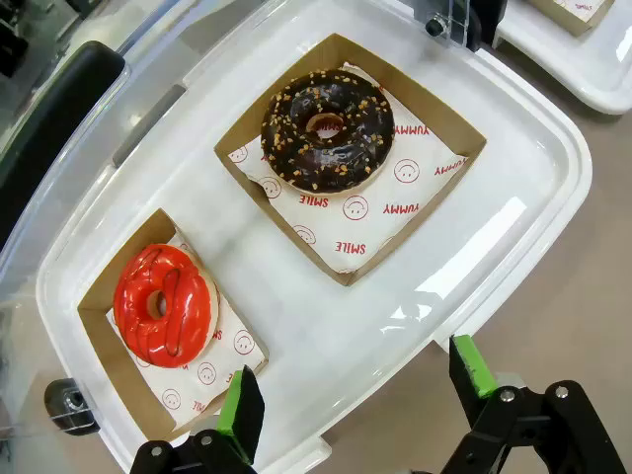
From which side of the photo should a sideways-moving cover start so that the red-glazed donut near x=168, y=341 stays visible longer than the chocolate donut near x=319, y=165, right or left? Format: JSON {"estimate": "right"}
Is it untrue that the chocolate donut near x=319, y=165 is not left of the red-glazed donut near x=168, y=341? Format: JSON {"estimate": "no"}
